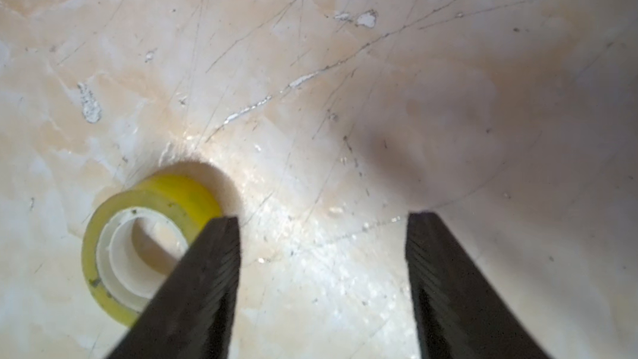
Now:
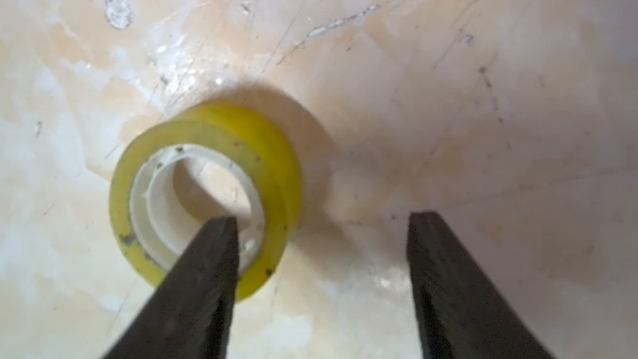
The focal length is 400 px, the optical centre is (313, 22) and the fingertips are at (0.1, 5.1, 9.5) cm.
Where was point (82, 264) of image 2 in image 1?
[64, 311]
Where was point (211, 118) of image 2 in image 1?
[154, 186]
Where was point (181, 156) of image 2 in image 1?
[135, 216]
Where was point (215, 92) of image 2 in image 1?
[161, 166]
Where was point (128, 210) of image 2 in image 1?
[95, 260]
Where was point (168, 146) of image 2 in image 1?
[124, 209]
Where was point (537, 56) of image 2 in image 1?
[380, 126]
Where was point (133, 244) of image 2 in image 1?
[99, 286]
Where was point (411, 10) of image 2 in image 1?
[295, 98]
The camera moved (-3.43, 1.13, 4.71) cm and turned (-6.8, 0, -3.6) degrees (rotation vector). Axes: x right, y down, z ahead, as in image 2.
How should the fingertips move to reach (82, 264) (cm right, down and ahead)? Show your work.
In image 1: (64, 311)
Lens distortion: small, but non-square pixels can throw off triangulation
Estimated depth ≈ 12.7 cm
Right of the camera ≈ -7.4 cm
Down from the camera ≈ 7.2 cm
From the fingertips = (right, down, depth) - fingertips = (-7.4, 7.2, 12.7) - (0.1, 5.1, 9.5) = (-7.5, 2.1, 3.2) cm
Would the fingertips close on that exact spot? no
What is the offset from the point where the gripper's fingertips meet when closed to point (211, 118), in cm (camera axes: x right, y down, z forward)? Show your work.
In image 1: (154, 186)
Lens distortion: small
Corrected for the turn = (154, 186) rotated by (6.8, 0, 3.6) degrees = (152, 123)
Parallax in x = 152 - 211 = -59 px
Pixels from centre = 152 - 313 = -161 px
Depth = (focal length * move right - pixels from centre * move ahead) / parallax = (400 * (-3.43) - (-161) * 4.71) / (-59) = (-1372 - (-758.31)) / (-59) = -613.69 / (-59) = 10.4 cm
Right of the camera ≈ -2.7 cm
Down from the camera ≈ 2.3 cm
From the fingertips = (right, down, depth) - fingertips = (-2.7, 2.3, 10.4) - (0.1, 5.1, 9.5) = (-2.8, -2.8, 0.9) cm
Would the fingertips close on that exact spot? no
